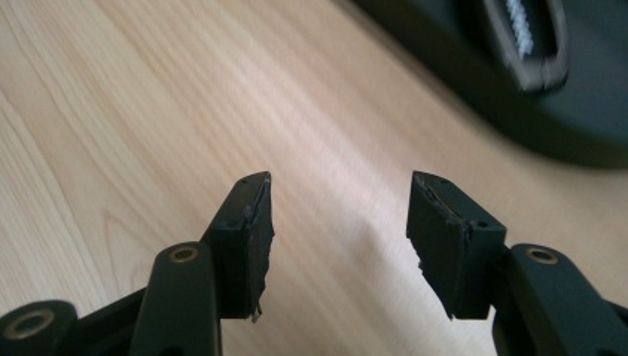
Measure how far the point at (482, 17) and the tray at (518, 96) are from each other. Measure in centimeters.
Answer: The actual distance between the point at (482, 17) and the tray at (518, 96) is close to 5.4 centimeters.
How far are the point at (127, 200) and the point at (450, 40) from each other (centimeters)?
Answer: The 3D distance between the point at (127, 200) and the point at (450, 40) comes to 16.4 centimeters.
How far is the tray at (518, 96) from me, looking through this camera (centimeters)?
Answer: From where the picture was taken, the tray at (518, 96) is about 13.5 centimeters away.
